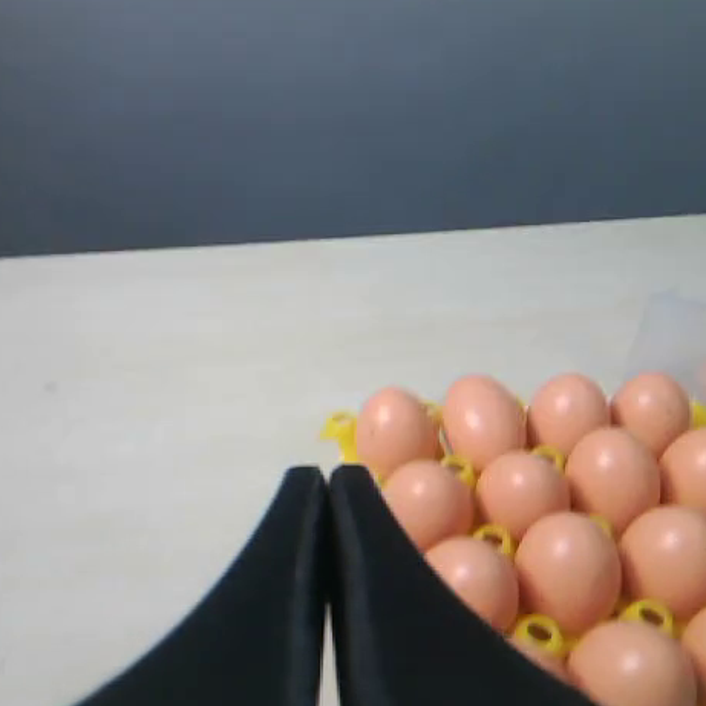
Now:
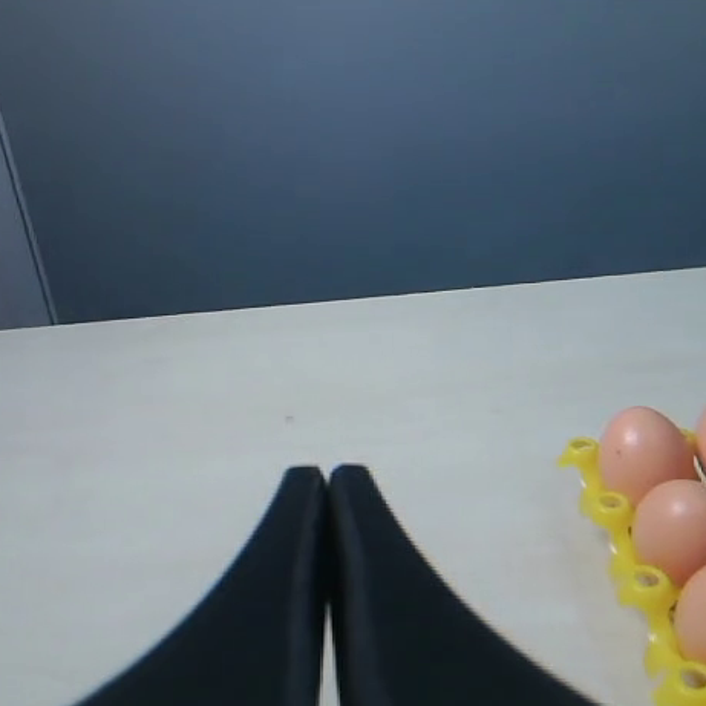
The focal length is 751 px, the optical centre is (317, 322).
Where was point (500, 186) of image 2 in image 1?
[286, 138]
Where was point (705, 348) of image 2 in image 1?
[459, 314]
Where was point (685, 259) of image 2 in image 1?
[452, 219]
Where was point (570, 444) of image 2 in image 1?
[331, 418]
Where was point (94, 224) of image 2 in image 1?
out of view
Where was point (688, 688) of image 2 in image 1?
hidden
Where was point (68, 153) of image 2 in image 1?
out of view
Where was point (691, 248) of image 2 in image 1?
[458, 209]
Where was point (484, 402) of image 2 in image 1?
[259, 369]
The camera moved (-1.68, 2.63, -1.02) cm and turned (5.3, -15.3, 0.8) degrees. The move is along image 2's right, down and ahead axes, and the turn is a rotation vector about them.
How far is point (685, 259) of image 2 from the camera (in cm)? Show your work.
Same point in image 1: (452, 219)
Lens distortion: small
Without the rotation = (452, 219) rotated by (-5.3, 15.3, -0.8) degrees = (672, 280)
Parallax in y = 280 − 259 = 21 px
Pixels from centre = 280 − 322 = -42 px
Depth = (focal length × move down − pixels from centre × move ahead) ÷ parallax = (751 × 2.63 − (-42) × (-1.02)) ÷ 21 = (1975.13 − 42.84) ÷ 21 = 1932.29 ÷ 21 = 92.0 cm
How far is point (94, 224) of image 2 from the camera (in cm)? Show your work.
Same point in image 1: out of view, so can't triangulate
Depth ≈ 89.7 cm
